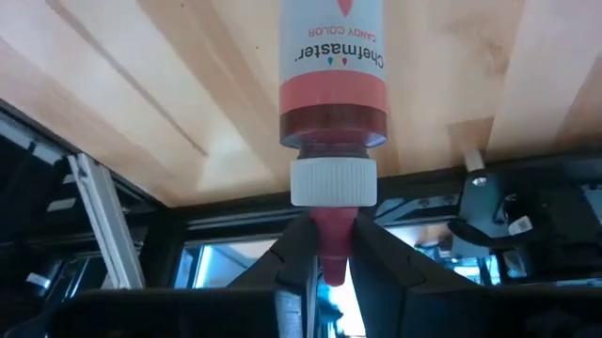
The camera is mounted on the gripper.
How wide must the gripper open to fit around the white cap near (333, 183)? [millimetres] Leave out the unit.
15
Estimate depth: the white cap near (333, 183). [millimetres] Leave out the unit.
89
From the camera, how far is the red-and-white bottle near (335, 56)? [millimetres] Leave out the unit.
88
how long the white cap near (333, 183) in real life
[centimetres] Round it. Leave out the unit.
3
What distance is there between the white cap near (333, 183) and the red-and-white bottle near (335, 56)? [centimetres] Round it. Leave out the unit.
4
